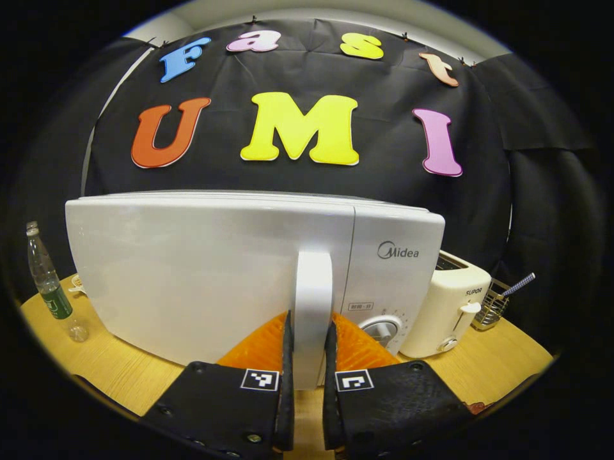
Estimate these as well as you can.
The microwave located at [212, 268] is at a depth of 117 millimeters.
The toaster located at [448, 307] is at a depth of 183 millimeters.
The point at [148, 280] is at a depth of 119 millimeters.
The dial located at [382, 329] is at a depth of 124 millimeters.
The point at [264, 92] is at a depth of 519 millimeters.
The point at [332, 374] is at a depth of 64 millimeters.
